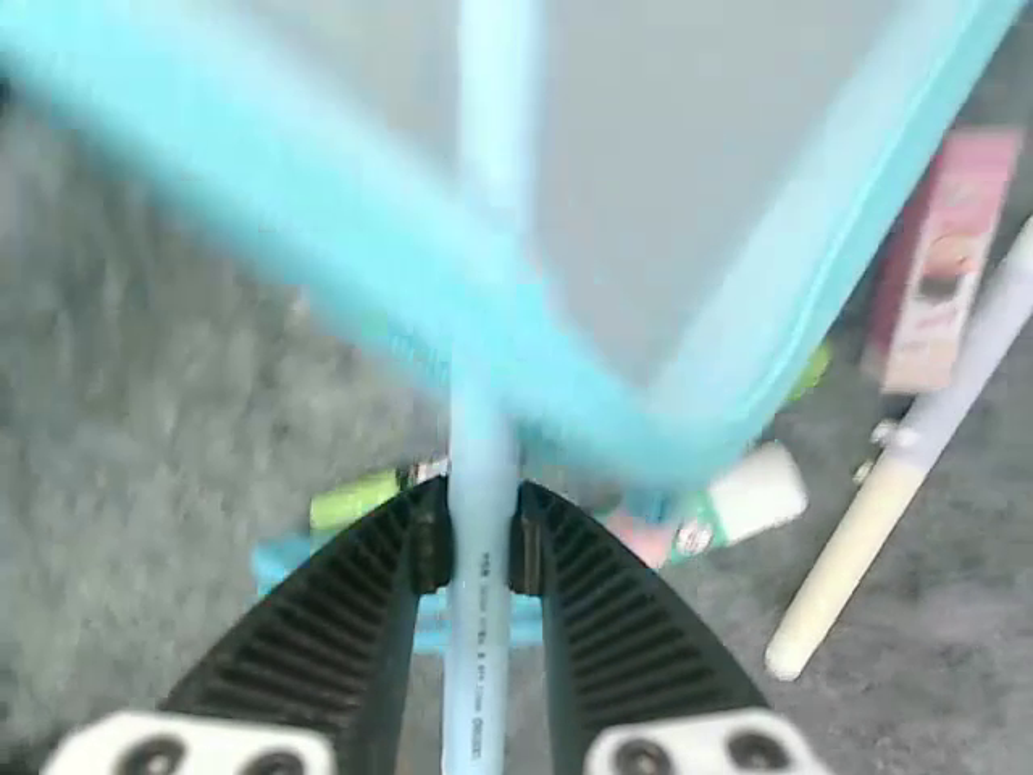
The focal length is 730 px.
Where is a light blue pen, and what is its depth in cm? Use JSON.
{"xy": [481, 460], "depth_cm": 12.9}
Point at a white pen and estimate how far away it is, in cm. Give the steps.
Position in the image: (896, 486)
Opposite edges: (891, 439), (933, 466)
Apparent span = √((933 − 891)² + (466 − 439)²) = 50 px
Physical span ≈ 1.3 cm
Distance = focal length × physical span ÷ apparent span = 730 × 1.3 ÷ 50 = 19.0 cm
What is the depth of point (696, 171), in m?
0.180
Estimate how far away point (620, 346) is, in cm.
19.2
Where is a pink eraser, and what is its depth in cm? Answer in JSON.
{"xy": [945, 242], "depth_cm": 17.5}
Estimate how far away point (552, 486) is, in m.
0.204
